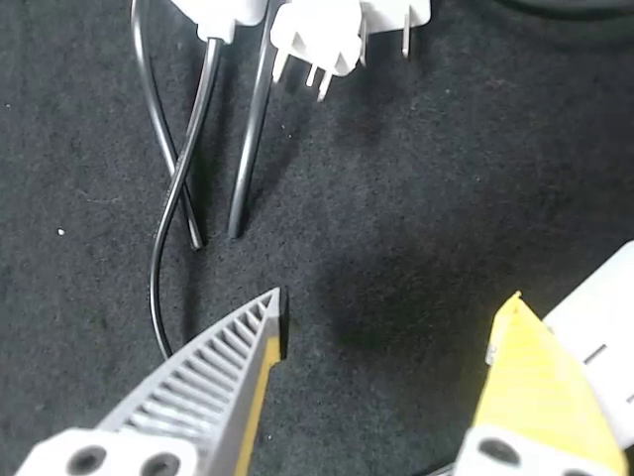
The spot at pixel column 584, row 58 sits 0.127 metres from the camera.
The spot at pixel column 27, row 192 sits 0.177 metres from the camera.
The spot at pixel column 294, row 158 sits 0.148 metres from the camera.
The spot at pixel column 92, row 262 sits 0.167 metres from the camera.
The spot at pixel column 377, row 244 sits 0.140 metres from the camera.
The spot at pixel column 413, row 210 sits 0.137 metres from the camera.
